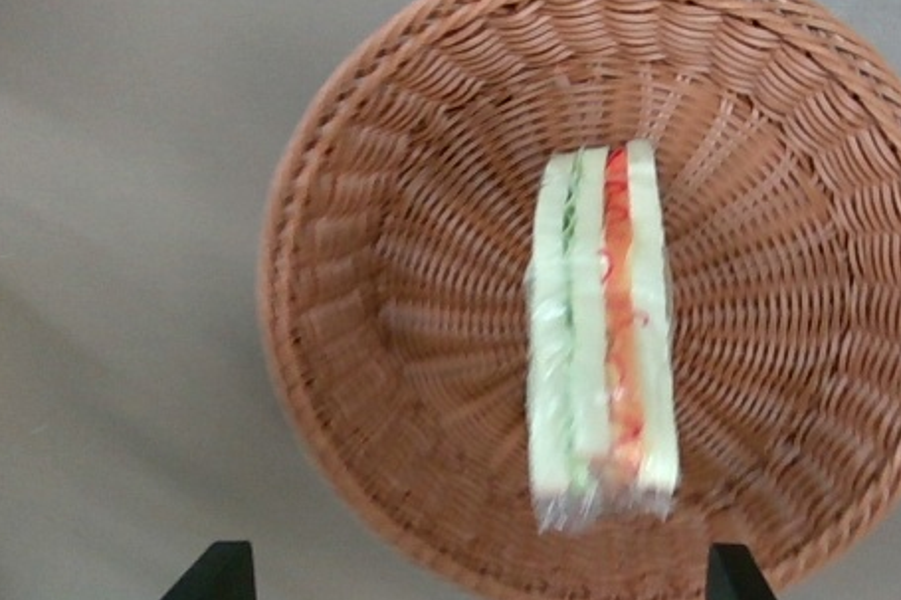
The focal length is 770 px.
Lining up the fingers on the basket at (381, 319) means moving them 6.7cm to the left and 1.1cm up.
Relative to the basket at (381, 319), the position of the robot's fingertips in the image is lower.
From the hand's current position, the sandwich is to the right.
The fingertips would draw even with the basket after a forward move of 22.1cm.
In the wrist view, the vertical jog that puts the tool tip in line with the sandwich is 2.3cm up.
